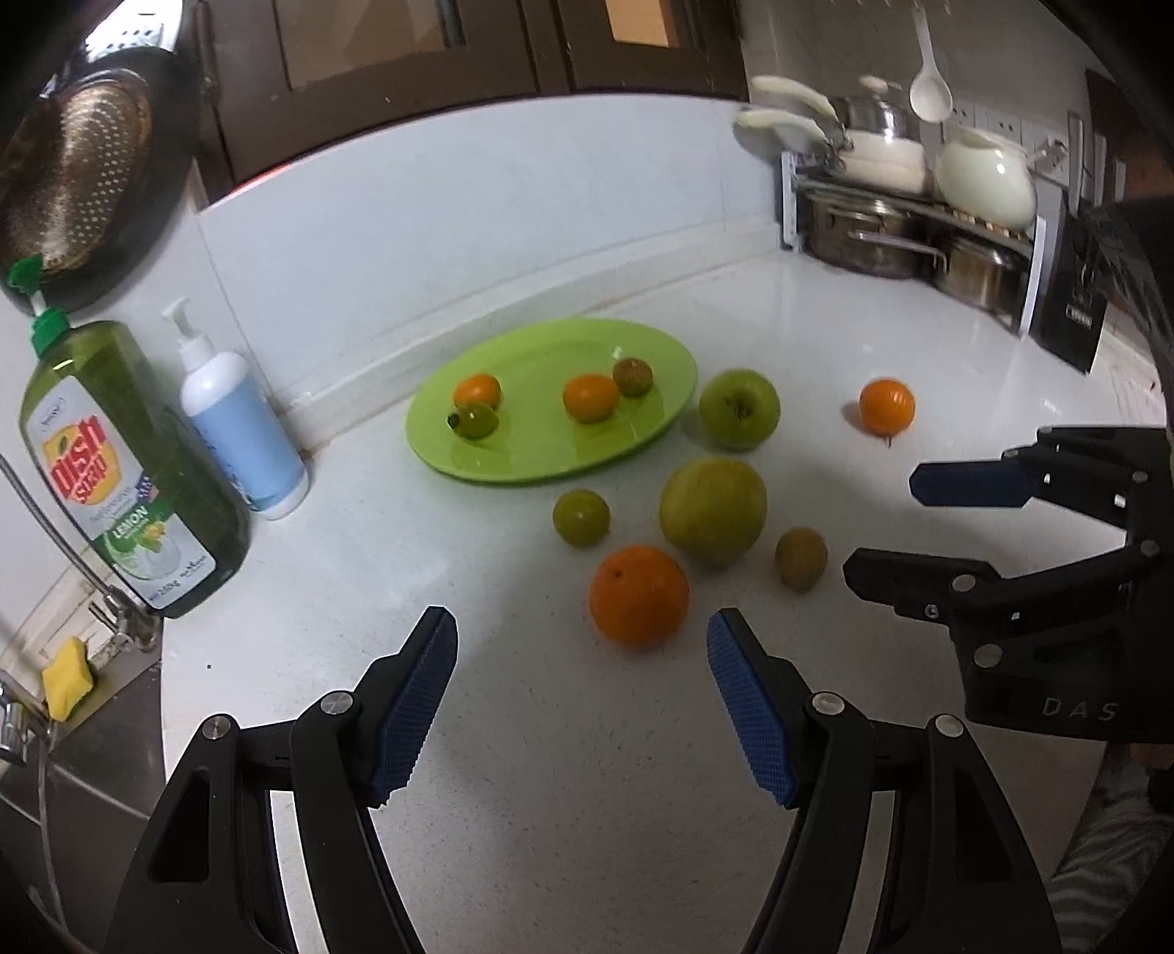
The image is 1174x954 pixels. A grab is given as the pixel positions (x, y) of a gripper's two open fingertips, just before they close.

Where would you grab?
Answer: [[841, 399], [928, 440]]

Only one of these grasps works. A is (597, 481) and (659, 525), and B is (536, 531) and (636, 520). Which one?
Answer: B

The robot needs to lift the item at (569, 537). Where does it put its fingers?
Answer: [[539, 539], [630, 518]]

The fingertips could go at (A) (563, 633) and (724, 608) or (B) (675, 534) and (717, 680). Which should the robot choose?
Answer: A

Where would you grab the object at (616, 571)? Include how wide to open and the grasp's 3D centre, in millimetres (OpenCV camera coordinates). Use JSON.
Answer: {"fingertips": [[555, 613], [731, 606]], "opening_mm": 77, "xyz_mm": [26, 49, 189]}

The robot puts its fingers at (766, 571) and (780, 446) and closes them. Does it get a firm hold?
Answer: No

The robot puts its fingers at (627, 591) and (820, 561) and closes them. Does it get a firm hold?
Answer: No

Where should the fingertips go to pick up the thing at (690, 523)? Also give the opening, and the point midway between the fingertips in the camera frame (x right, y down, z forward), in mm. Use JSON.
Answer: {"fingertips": [[643, 514], [783, 539]], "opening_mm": 69, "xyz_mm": [62, 13, 207]}

